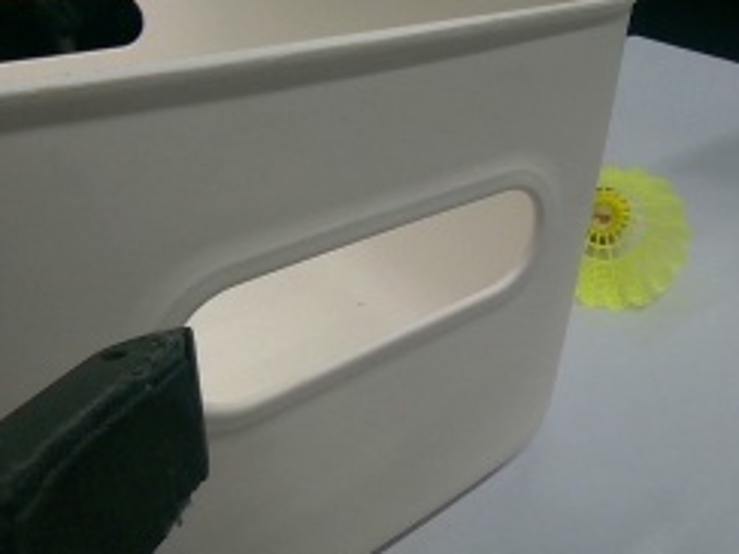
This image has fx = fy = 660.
Input: Is point (371, 7) further away from the camera than the shuttlecock at (637, 237)?
Output: nope
Input: What's the range from the camera to point (222, 243) (inches)?
Output: The depth is 4.6 inches.
Input: Tell me the distance from the viewpoint to point (249, 80). Give it in inches.
Output: That's 4.2 inches.
Input: Can you tell how far point (319, 313) is from the camera (inches)?
Output: 11.7 inches or so.
Input: What is the direct line distance between the shuttlecock at (637, 237) and point (222, 243) (inches)?
Output: roughly 9.0 inches
Input: What's the z-distance of point (22, 283) from the camera (inches)?
Output: About 4.1 inches from the camera.
Input: How far from the camera would you say point (243, 128) is (inches)?
Output: Looks like 4.4 inches.
Input: How far is point (65, 231) from where the picture was taken (inches)?
Output: Roughly 4.1 inches.
